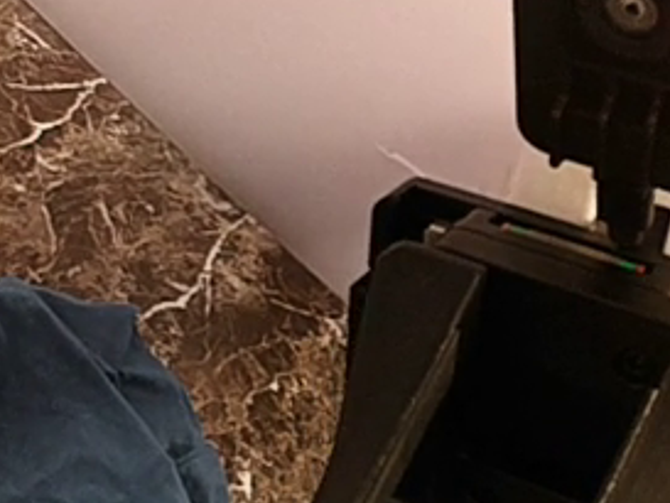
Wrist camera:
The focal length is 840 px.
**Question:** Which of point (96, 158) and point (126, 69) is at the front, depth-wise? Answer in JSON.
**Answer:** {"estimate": "point (96, 158)"}

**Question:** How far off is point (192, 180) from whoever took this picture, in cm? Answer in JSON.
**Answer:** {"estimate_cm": 68.6}

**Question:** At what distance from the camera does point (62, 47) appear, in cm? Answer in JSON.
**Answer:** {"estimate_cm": 69.3}

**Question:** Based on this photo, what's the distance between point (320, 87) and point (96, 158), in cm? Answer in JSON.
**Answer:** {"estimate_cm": 19.8}

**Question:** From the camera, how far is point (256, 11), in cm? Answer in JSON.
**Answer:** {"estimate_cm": 69.7}

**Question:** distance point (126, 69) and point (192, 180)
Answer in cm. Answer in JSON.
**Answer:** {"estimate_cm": 14.5}

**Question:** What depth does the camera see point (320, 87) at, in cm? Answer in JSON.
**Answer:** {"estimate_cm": 70.0}

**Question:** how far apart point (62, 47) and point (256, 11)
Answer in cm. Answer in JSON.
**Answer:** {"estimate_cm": 17.0}

